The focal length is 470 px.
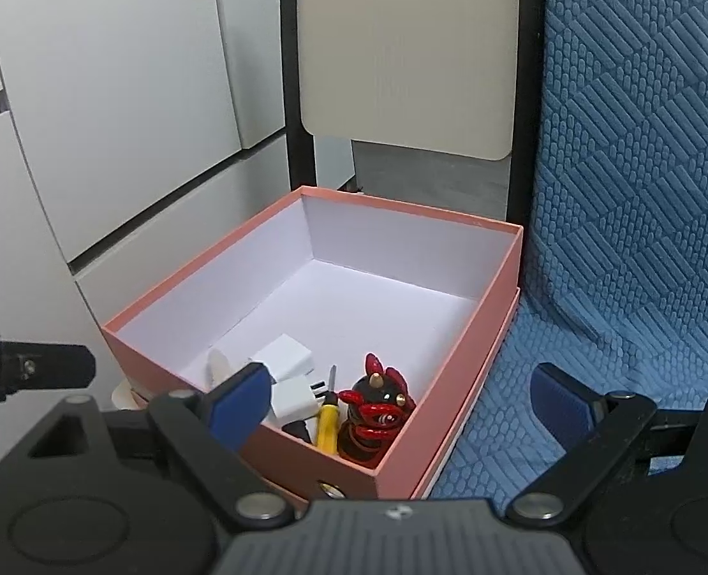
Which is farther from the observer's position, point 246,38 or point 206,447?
point 246,38

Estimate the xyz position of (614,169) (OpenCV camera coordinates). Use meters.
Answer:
(0.271, -0.122, 0.430)

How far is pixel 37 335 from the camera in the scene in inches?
19.73

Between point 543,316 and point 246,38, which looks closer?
point 543,316

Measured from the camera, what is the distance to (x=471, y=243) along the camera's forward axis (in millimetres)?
536

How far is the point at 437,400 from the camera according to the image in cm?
33.8

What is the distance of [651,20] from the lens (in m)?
0.336

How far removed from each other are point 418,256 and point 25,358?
0.479m

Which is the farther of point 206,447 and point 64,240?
point 64,240

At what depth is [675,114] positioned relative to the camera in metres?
0.369

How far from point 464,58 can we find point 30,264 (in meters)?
0.555

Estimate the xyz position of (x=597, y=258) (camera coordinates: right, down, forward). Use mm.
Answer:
(274, -30, 486)

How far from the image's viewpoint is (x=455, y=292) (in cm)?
58.9

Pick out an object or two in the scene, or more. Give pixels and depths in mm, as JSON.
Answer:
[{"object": "blue quilted cushion", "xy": [681, 149], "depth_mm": 382}, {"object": "yellow-handled screwdriver", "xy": [328, 414], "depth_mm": 439}, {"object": "pink box", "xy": [445, 373], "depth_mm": 341}, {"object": "beige folding chair", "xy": [407, 21], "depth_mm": 470}]

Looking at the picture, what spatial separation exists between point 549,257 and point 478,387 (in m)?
0.177

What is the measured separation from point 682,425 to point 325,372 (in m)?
0.453

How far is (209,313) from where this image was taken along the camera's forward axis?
54.1 cm

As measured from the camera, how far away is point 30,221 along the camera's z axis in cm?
46.6
